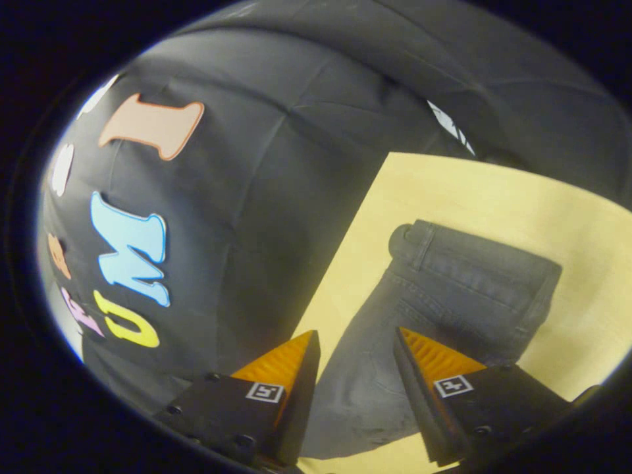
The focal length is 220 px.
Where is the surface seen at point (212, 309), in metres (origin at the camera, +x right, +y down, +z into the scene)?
(-0.306, 0.228, 0.528)

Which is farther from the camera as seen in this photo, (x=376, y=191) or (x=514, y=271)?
(x=376, y=191)

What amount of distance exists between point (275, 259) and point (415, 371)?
475mm

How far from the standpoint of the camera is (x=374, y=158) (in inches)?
20.02

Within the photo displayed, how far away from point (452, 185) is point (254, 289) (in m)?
0.520

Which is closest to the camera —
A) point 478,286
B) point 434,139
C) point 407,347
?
point 407,347

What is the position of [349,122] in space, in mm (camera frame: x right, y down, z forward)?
(71, -323, 447)

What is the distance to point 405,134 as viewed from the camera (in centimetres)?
47.4

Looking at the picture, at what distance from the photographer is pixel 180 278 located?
18.42 inches

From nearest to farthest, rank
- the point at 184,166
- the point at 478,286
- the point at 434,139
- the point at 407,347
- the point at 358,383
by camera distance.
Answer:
the point at 407,347, the point at 478,286, the point at 358,383, the point at 184,166, the point at 434,139

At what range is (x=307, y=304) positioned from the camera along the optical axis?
1.971 feet

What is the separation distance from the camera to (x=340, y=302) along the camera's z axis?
1.296ft

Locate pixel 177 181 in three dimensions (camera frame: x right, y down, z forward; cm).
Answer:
(-32.3, -14.2, 39.3)

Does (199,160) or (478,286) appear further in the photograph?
(199,160)

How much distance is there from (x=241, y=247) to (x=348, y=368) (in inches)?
14.66

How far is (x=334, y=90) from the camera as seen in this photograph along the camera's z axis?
1.286ft

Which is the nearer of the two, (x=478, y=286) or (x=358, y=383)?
(x=478, y=286)

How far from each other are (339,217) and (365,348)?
0.373 metres

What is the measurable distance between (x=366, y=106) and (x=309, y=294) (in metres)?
0.598

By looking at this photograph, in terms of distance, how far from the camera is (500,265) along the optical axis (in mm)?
140

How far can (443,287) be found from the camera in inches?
7.74

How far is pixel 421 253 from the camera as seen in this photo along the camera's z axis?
0.816 ft

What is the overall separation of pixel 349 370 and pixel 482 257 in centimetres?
28.2
